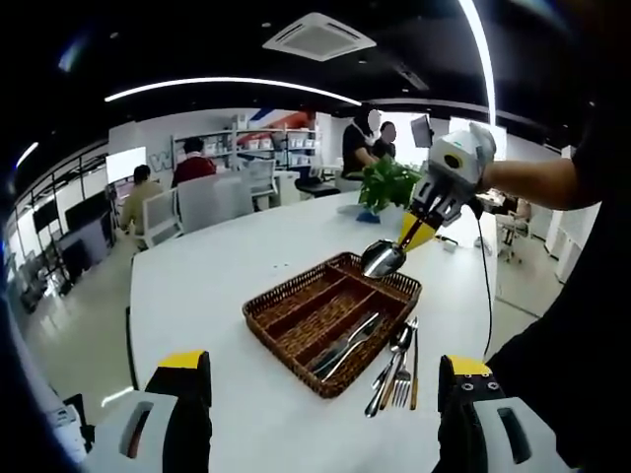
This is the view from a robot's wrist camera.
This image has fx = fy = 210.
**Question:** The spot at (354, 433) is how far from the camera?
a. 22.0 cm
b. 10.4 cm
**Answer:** a. 22.0 cm

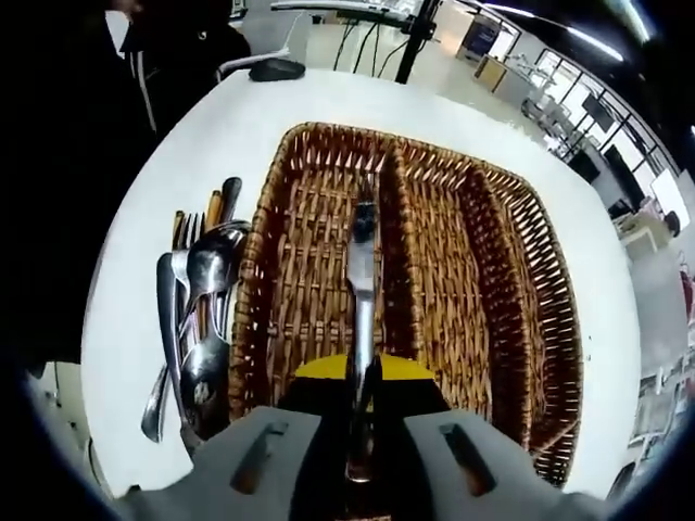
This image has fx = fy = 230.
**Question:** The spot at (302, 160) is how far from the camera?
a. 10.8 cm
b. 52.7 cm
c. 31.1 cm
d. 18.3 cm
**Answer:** d. 18.3 cm

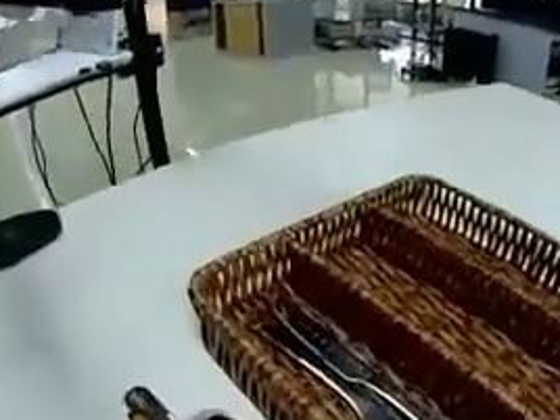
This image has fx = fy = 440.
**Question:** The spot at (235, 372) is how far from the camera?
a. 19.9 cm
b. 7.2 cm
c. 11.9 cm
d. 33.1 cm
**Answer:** d. 33.1 cm

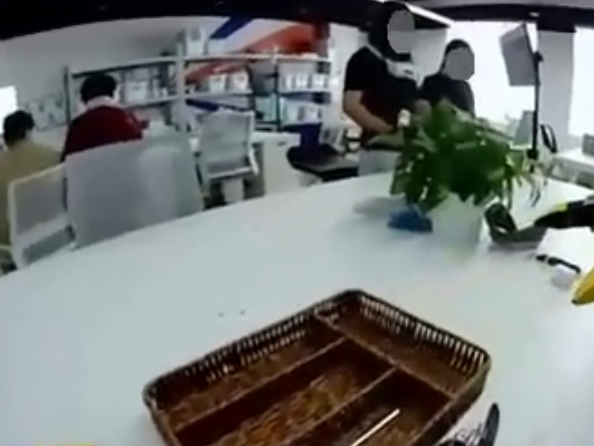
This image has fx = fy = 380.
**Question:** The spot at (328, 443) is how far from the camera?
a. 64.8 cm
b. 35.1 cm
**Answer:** b. 35.1 cm

